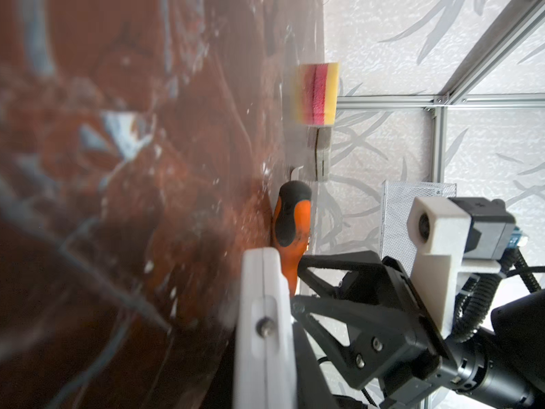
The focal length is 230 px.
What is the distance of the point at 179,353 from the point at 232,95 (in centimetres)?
9.8

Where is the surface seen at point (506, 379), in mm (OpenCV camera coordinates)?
(179, 125, 176)

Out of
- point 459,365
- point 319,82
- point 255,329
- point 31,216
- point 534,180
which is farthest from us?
point 534,180

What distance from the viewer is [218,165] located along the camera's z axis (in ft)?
0.315

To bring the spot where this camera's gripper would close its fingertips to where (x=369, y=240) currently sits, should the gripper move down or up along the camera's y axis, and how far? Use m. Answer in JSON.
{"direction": "down", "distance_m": 0.064}

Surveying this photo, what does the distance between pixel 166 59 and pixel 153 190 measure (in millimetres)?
34

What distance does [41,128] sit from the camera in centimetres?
3.7

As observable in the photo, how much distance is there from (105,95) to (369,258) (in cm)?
21.2

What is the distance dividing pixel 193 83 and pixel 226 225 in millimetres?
57

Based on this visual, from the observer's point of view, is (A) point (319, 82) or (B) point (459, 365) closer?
(B) point (459, 365)

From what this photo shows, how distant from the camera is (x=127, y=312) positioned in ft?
0.188

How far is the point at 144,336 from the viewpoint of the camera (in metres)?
0.063

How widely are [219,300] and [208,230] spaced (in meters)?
0.036

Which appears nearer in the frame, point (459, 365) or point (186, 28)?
point (186, 28)

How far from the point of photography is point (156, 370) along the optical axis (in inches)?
2.72

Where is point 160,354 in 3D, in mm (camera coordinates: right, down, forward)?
(-35, 43, 71)

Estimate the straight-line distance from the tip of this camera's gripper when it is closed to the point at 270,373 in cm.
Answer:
4.1

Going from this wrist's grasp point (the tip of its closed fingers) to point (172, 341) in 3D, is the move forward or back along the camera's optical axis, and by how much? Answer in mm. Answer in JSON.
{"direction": "back", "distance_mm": 18}

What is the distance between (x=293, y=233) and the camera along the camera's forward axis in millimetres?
174

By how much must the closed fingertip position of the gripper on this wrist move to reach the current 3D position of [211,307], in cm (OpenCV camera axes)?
(-2.6, -0.9, 0.6)

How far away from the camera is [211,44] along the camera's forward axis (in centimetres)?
8.3

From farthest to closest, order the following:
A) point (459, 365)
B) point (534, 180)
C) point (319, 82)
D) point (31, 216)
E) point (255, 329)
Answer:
point (534, 180) → point (319, 82) → point (459, 365) → point (255, 329) → point (31, 216)

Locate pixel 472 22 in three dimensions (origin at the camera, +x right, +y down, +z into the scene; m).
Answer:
(0.422, -0.359, 0.483)

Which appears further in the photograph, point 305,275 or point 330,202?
point 330,202

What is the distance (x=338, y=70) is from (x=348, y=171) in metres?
0.448

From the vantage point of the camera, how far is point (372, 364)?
16.1 cm

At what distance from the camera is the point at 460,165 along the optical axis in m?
0.726
